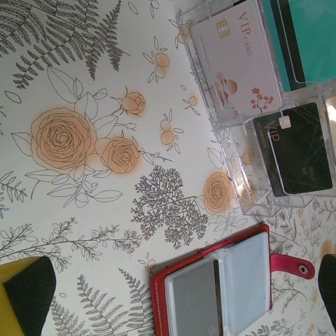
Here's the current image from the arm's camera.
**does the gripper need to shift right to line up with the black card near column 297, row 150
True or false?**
true

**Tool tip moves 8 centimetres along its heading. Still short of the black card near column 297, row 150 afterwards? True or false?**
true

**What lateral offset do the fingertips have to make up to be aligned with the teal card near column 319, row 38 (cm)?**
10.7 centimetres right

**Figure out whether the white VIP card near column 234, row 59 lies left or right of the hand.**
right

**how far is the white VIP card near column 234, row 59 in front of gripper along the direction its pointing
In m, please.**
~0.166 metres

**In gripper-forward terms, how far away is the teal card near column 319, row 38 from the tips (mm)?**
~168 millimetres

